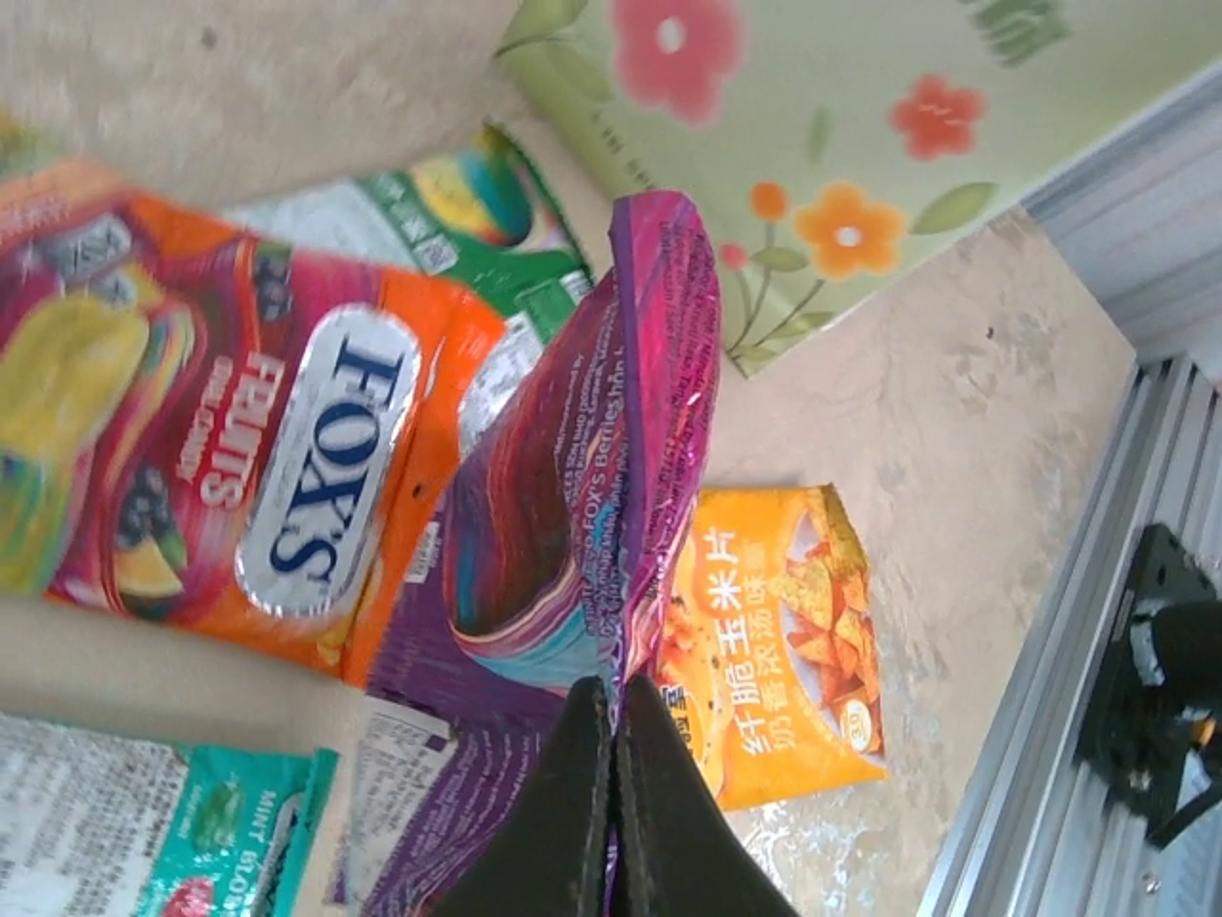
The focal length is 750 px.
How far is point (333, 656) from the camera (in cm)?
23.4
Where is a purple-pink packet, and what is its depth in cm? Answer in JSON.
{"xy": [537, 591], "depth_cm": 10.6}
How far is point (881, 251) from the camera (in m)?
0.288
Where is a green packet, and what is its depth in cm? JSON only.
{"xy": [117, 826], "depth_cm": 18.7}
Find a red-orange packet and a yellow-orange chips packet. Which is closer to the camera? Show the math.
Red-orange packet: at (218, 386), depth ≈ 21.3 cm
Yellow-orange chips packet: at (766, 654), depth ≈ 30.5 cm
Compare the depths: 21.3 < 30.5
Closer to the camera: red-orange packet
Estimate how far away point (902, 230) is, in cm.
27.8
